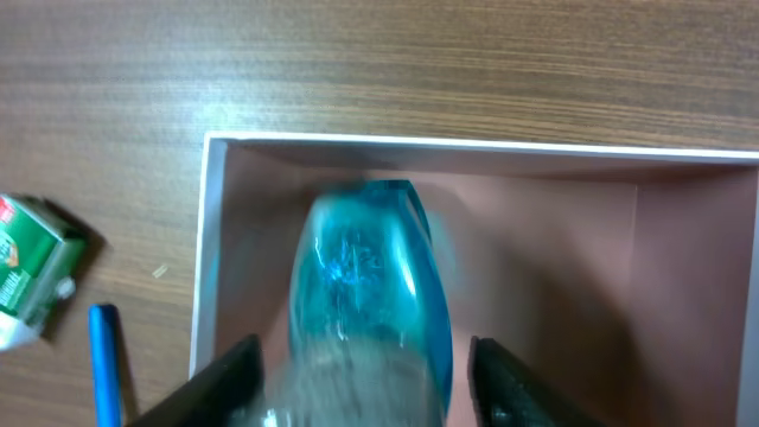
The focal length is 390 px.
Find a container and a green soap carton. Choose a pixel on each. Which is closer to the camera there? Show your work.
Container: at (594, 244), depth ≈ 20.6 cm
Green soap carton: at (40, 241), depth ≈ 23.9 cm
Compare the depths: 20.6 < 23.9
Closer: container
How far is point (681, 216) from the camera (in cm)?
16.0
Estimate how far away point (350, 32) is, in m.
0.232
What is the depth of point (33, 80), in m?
0.273
